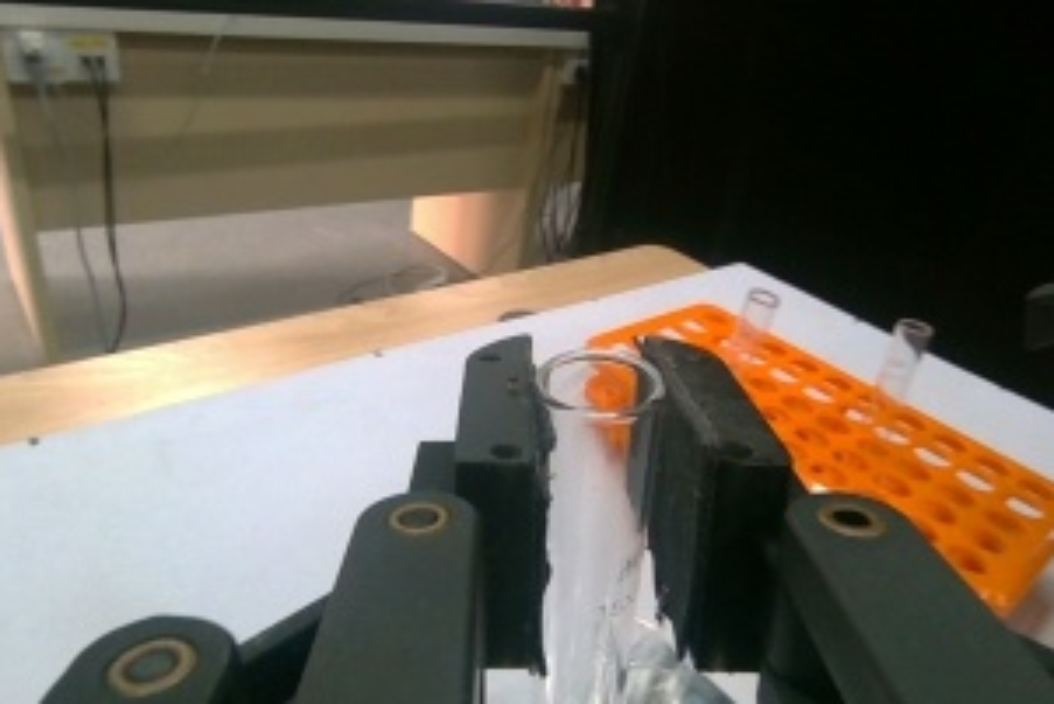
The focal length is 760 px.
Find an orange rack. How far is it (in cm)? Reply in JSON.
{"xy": [999, 516], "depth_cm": 35.5}
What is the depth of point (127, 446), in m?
0.389
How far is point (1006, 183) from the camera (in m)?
1.047
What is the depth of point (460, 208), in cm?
223.9
